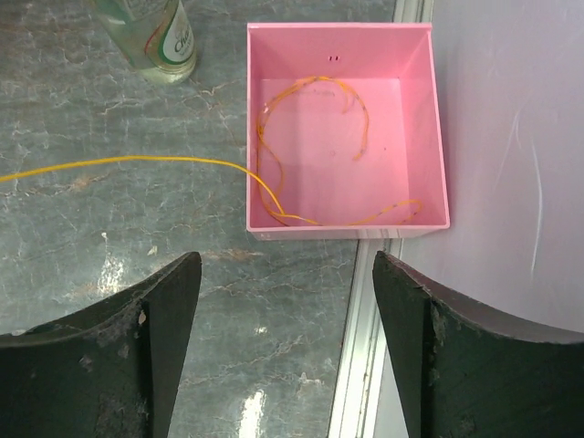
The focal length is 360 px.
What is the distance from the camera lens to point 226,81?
0.36m

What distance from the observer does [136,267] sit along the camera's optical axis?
325 mm

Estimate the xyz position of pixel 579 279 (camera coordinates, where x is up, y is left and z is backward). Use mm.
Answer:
(-25, -118, -144)

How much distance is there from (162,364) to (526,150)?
0.21m

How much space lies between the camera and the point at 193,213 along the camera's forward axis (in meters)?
0.33

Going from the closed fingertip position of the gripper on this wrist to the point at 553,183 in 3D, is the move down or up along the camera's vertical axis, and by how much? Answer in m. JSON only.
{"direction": "up", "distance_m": 0.035}

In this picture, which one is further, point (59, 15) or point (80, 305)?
point (59, 15)

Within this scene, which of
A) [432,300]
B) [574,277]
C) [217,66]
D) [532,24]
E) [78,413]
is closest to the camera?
[78,413]

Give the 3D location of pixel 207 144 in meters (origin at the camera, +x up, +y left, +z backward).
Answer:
(0.072, 0.080, -0.345)

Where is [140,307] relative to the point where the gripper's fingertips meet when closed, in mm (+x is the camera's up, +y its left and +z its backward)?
(-5, 37, 57)

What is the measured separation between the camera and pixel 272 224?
0.33 metres

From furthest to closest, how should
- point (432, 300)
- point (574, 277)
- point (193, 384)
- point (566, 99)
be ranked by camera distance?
point (193, 384) > point (566, 99) > point (574, 277) > point (432, 300)

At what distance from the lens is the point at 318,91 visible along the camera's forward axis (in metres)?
0.35

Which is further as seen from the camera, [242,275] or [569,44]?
[242,275]

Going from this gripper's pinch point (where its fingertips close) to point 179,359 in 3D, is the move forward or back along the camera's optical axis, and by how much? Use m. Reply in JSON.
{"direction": "back", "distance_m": 0.027}

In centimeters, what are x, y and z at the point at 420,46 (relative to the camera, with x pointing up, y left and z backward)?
(14.8, -11.1, -30.2)

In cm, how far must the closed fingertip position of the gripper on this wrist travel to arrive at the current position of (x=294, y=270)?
18.0

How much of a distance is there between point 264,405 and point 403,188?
0.766 feet

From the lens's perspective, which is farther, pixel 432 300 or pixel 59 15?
pixel 59 15

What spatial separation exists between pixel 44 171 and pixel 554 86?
0.40 m

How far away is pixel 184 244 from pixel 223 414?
6.03 inches

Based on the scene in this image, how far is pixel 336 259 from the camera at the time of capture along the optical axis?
1.083 ft

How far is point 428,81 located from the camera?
11.34 inches

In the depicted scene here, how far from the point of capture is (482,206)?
22.8 cm

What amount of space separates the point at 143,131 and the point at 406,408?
0.33 m

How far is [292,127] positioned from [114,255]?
205mm

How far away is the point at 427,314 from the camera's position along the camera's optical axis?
93 mm
